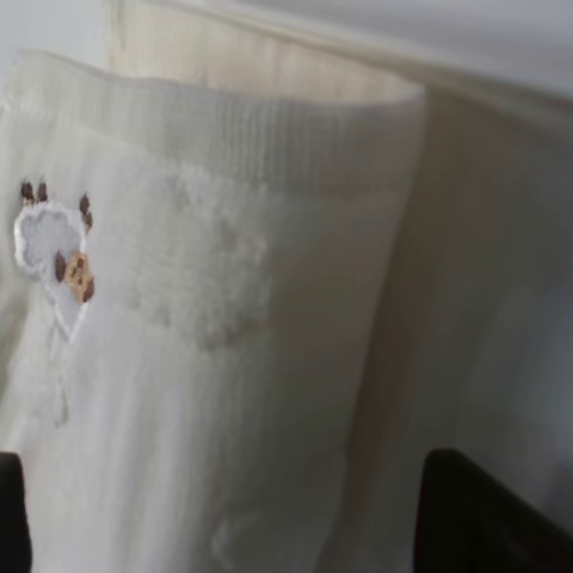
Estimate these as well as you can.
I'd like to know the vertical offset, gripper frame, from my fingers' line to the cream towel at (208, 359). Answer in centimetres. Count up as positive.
+1.9

